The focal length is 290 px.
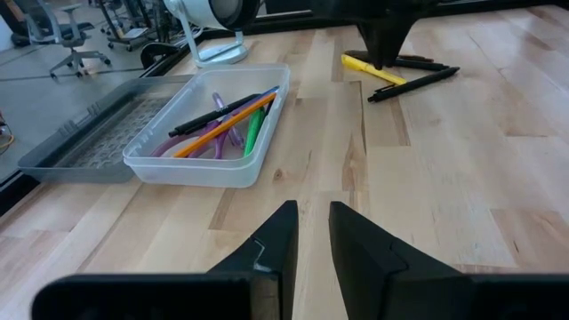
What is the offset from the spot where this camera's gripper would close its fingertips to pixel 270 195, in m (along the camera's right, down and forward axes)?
(-0.025, 0.010, 0.151)

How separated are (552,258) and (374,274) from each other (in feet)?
0.640

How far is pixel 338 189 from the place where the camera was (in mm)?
254

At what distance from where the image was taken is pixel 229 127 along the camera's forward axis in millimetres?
315

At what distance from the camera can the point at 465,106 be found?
1.061ft

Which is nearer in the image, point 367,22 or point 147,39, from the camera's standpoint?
point 367,22

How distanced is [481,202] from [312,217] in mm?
132

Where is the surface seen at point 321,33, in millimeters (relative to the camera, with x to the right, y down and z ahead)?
(70, -264, 586)

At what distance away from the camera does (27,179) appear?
316mm

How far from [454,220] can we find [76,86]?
11.656 ft

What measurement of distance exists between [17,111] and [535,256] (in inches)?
139.81

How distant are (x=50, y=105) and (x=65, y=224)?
120.59 inches

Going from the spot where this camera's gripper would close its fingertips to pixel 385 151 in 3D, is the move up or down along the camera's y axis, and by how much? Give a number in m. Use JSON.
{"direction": "up", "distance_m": 0.030}

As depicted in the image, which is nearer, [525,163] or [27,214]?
[525,163]

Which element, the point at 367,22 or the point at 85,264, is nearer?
the point at 85,264

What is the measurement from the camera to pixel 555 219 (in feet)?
0.667

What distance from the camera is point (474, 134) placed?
11.22 inches

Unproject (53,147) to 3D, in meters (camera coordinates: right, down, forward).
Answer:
(-0.277, -0.018, 0.339)

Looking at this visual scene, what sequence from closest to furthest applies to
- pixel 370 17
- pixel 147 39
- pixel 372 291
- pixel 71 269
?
pixel 372 291
pixel 71 269
pixel 370 17
pixel 147 39

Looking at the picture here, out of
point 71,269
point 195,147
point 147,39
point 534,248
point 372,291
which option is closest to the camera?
point 372,291

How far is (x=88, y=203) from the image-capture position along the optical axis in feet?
0.942

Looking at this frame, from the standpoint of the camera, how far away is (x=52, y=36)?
2929mm

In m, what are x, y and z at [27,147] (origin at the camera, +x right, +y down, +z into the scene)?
(-1.870, -0.111, 2.052)

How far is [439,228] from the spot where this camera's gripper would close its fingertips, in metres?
0.147

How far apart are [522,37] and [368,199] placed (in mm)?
418

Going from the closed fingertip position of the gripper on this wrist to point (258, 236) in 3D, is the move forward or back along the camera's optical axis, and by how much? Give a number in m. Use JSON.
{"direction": "back", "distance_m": 0.034}

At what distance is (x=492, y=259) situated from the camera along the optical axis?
0.615ft
